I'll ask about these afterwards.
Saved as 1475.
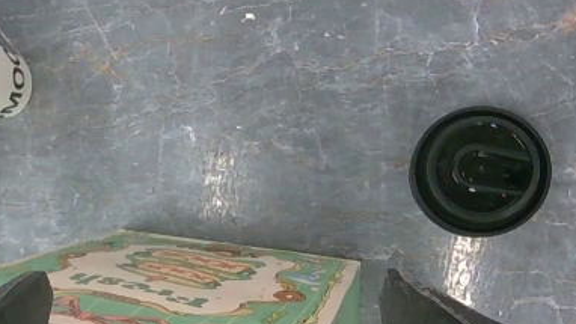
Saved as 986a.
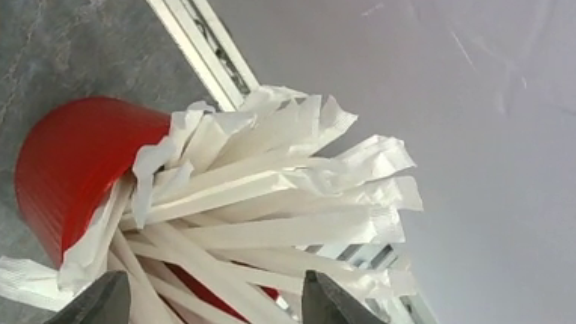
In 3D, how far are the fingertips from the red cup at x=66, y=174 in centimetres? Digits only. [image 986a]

13.8

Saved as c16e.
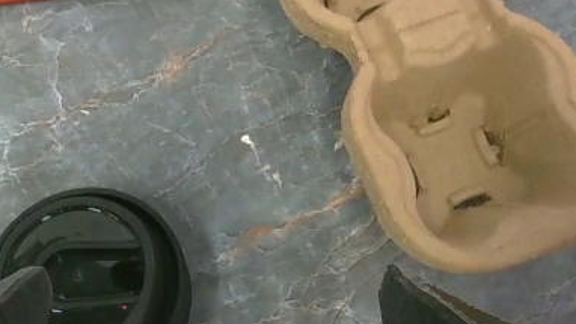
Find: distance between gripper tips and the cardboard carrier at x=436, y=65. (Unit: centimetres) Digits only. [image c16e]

16.3

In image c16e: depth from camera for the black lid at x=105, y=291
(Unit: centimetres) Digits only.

24.5

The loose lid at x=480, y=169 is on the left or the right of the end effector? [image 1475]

right

